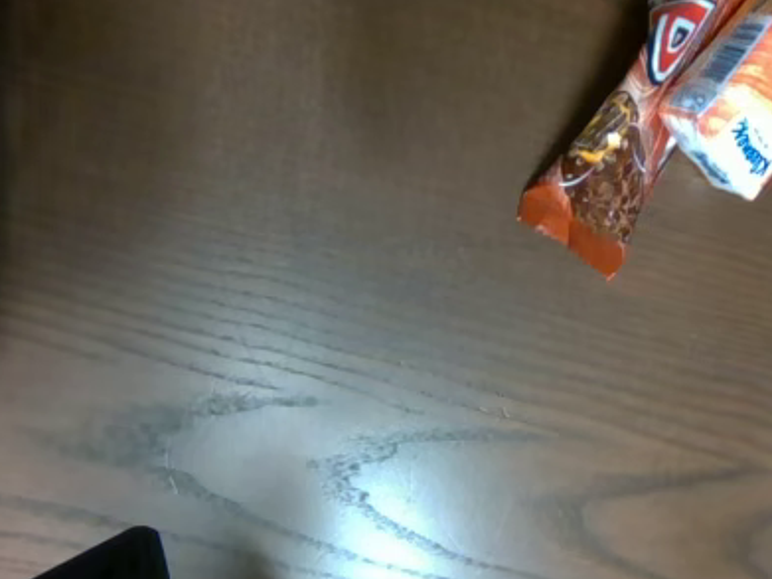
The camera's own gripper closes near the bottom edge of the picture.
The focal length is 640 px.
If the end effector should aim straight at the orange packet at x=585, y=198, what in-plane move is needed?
46 millimeters right, 11 millimeters up.
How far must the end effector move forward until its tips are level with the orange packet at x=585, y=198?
178 millimeters.
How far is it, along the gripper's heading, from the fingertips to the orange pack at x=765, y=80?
180 millimeters.
